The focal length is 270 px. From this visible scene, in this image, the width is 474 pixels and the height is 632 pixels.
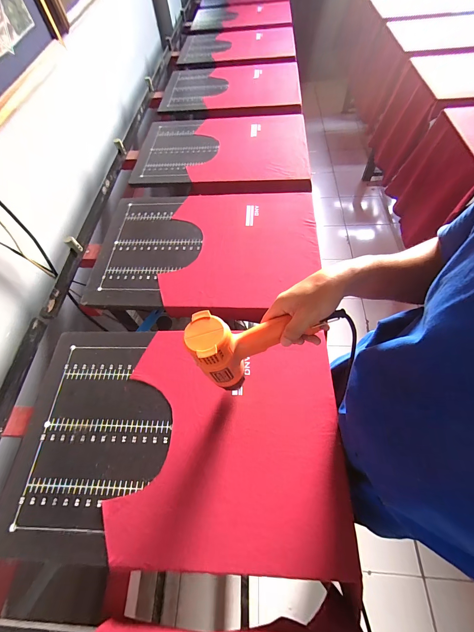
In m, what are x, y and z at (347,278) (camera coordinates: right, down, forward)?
(0.141, -0.050, 0.346)

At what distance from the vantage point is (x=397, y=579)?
109.3 centimetres

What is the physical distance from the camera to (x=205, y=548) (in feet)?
1.392

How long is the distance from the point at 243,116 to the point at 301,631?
151.9cm

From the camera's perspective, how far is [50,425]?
0.528 m

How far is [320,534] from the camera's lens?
17.06 inches

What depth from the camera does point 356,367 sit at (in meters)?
0.406

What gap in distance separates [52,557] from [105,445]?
0.165 m

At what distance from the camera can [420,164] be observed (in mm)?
1186

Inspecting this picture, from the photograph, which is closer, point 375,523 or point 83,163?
point 375,523

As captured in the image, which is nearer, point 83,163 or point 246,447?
point 246,447

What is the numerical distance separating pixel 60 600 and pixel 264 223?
3.400 feet

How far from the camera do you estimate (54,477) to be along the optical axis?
489mm

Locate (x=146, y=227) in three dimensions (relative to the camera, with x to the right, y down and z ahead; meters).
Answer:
(-0.269, -0.266, 0.780)

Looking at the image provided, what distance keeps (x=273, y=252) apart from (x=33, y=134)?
1.318 meters

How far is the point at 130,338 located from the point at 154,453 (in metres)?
0.246

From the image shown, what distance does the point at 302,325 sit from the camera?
355 mm

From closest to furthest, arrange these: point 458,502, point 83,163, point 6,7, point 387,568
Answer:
point 458,502 < point 6,7 < point 387,568 < point 83,163

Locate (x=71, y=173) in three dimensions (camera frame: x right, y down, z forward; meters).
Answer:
(-0.829, -0.716, 1.300)

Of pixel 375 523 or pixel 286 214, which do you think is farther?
pixel 286 214

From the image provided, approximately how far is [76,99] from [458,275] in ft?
5.470

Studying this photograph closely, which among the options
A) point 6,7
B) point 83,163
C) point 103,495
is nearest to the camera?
point 103,495

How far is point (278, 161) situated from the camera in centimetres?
90.0
